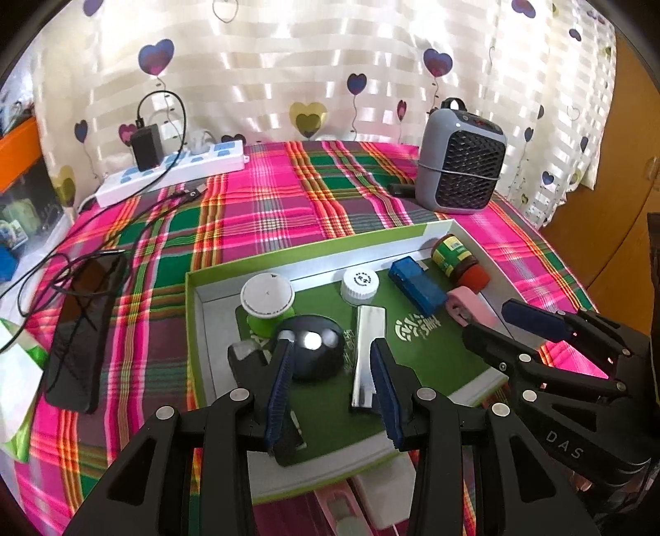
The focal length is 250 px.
Looking at this photo, what's the depth of the spot at pixel (314, 259)? Use inches.
Close to 8in.

Please tell me the depth of the pink case at (470, 305) as seen from the camera. Use inches.
I'd say 7in.

camera to the charger at (146, 148) distance pls
Use inches.
Approximately 10in.

How far back from the lens is the green-rimmed tray at (314, 247)? Use inches.
7in.

From the camera's point of view, is the spot at pixel (309, 428) more than 4in away?
Yes

Along the viewing direction, how far away is the spot at pixel (343, 320)? Use inches.
Maybe 7in.

Tell me if the spot at pixel (361, 73) is farther away than the spot at pixel (193, 443).
Yes

